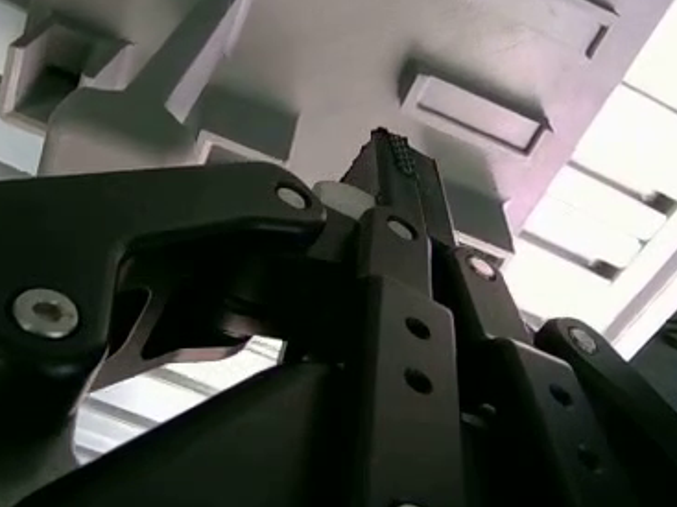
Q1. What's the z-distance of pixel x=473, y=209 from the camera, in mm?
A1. 291 millimetres or so.

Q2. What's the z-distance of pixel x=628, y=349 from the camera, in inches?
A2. Depth: 14.0 inches.

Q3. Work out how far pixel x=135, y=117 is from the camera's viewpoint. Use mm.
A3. Its depth is about 153 millimetres.

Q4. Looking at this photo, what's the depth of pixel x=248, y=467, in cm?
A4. Depth: 7.4 centimetres.

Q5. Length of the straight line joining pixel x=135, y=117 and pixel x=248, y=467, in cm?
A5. That's roughly 10.0 centimetres.

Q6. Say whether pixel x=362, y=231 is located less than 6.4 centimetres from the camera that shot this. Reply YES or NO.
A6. NO

